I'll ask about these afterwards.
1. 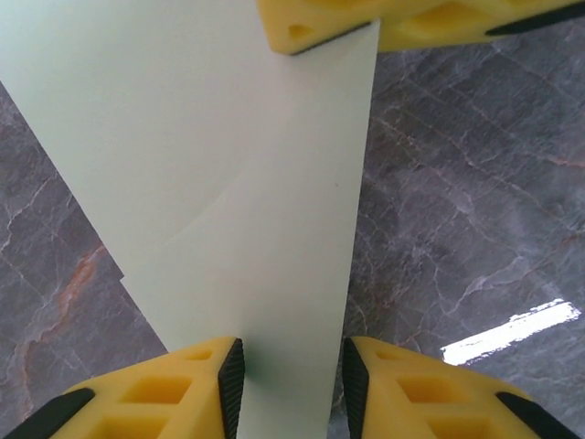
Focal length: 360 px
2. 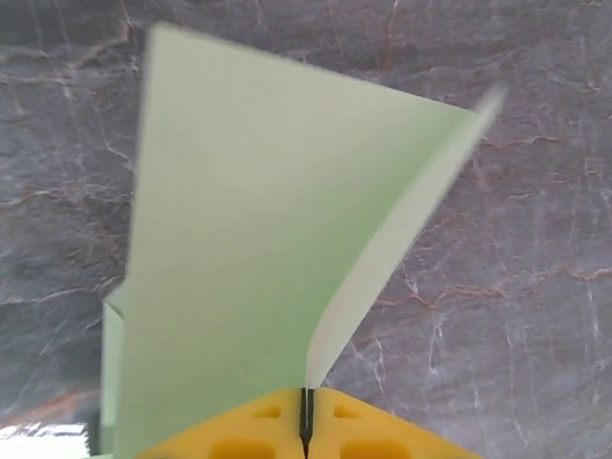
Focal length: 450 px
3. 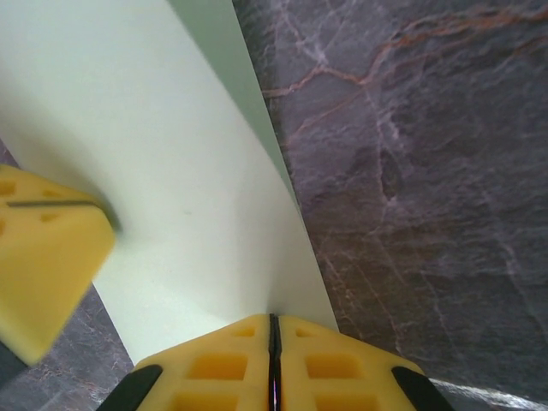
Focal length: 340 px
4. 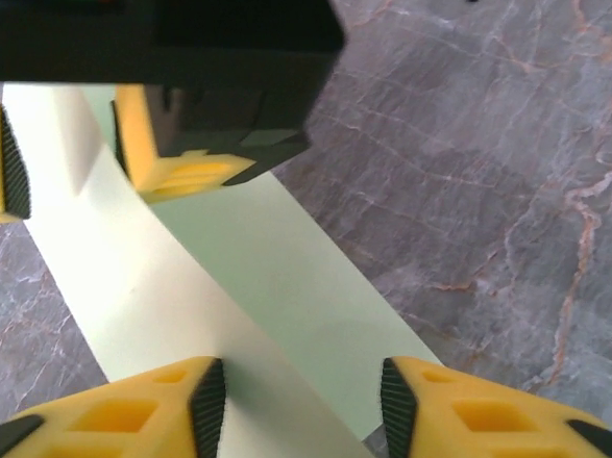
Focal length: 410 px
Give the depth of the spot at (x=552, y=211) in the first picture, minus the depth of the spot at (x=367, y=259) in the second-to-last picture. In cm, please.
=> 2.2 centimetres
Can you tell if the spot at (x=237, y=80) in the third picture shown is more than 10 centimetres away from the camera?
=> no
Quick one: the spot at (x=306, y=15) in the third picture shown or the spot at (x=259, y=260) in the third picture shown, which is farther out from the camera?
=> the spot at (x=259, y=260) in the third picture shown
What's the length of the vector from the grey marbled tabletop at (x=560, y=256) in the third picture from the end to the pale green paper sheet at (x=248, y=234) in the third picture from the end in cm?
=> 12.4 centimetres
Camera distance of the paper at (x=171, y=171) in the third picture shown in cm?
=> 8.8 centimetres
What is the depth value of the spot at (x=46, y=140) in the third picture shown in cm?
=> 10.8 centimetres
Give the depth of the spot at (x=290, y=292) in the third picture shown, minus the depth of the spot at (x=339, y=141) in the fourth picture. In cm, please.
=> -5.2 centimetres
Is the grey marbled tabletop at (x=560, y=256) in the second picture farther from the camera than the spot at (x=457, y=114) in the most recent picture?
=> yes
